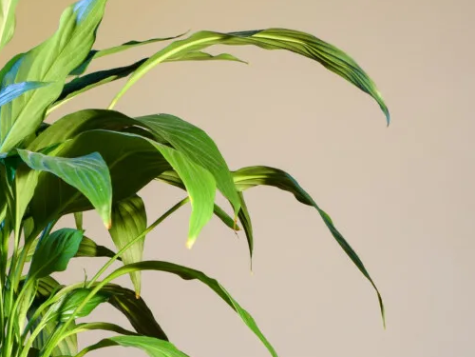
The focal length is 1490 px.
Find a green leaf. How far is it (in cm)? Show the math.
Position in the image: (265, 42)
Opposite edges: (154, 53), (370, 78)
Span in pixels = √((370 − 154)² + (78 − 53)²) = 217 px
Real span ≈ 15.9 cm
Depth = focal length × real span ÷ span in pixels = 1490 × 15.9 ÷ 217 = 109.2 cm
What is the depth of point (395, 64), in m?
1.445
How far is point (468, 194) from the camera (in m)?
1.434
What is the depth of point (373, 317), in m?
1.422
